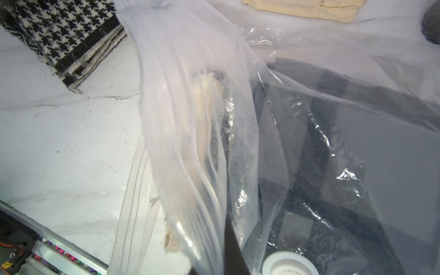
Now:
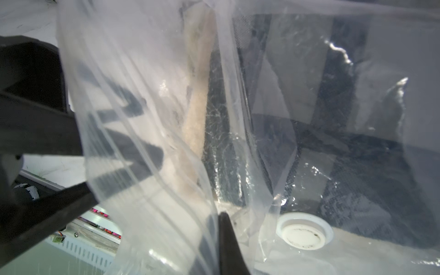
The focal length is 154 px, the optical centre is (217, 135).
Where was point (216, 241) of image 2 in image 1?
moved
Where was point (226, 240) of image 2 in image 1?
on the gripper
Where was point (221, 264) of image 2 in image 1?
on the gripper
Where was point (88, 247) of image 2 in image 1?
out of view
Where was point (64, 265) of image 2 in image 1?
out of view
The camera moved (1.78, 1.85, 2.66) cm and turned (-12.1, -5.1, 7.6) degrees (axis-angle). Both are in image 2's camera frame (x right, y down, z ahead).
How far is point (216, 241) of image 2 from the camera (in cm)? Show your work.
Match in image 1: it moved, so can't triangulate
Depth by eye ≈ 7.3 cm
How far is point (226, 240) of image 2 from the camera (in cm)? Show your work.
Match in image 1: it moves with the camera, so can't triangulate
Depth by eye ≈ 7.1 cm
